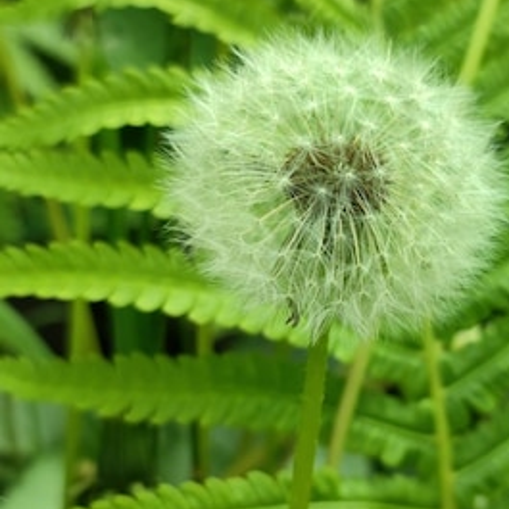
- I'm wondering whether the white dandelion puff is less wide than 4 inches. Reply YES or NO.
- YES
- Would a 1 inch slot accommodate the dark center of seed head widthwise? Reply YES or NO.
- YES
